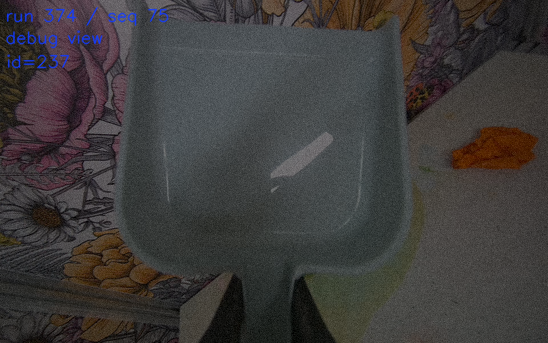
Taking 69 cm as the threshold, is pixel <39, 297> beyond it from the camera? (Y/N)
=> N
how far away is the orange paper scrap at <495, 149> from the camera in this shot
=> 36.0 cm
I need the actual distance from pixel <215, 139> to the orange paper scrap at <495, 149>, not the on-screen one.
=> 52.3 cm
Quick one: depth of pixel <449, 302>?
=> 30.4 cm
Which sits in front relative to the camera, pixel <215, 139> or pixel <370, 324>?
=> pixel <215, 139>
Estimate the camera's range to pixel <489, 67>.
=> 46.3 cm
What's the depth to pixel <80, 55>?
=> 26.4 cm
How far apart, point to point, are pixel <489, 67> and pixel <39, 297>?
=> 112.9 cm
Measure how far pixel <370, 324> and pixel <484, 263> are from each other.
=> 20.2 cm
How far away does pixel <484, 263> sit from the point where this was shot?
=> 30.3 cm
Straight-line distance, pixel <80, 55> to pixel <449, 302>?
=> 64.3 cm
